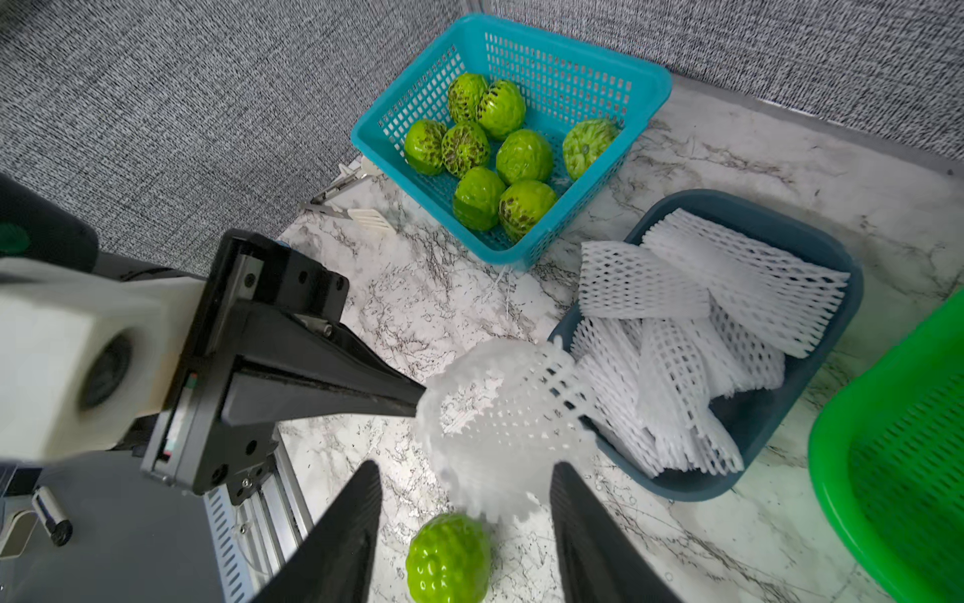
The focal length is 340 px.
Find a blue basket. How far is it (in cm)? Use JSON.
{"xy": [577, 80], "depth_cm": 42.6}
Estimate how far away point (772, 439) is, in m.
0.292
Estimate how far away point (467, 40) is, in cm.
52.8
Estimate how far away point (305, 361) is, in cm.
14.0
